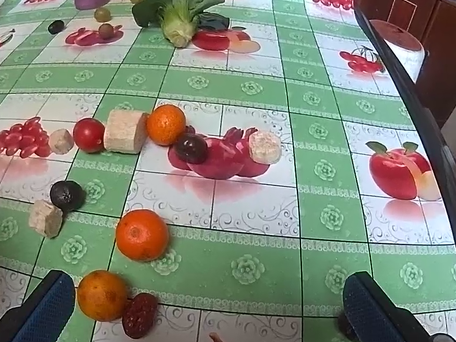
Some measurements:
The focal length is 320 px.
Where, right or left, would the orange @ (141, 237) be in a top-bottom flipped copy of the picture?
left
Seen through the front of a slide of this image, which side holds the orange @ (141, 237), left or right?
left
